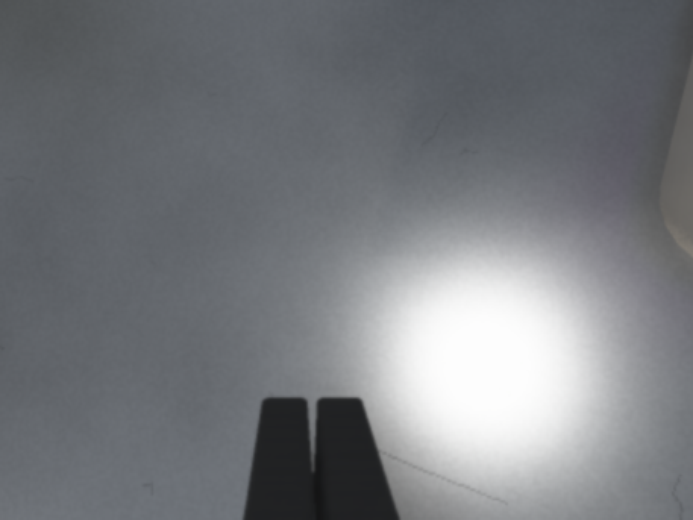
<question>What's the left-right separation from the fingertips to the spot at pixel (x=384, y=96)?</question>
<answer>Right 17 millimeters.</answer>
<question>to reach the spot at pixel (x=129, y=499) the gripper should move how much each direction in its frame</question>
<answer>Left 29 millimeters, down 37 millimeters, forward 22 millimeters.</answer>
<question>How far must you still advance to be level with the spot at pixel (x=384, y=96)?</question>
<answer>Around 69 millimeters.</answer>
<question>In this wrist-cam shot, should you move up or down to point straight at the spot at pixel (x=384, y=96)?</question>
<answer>Up.</answer>
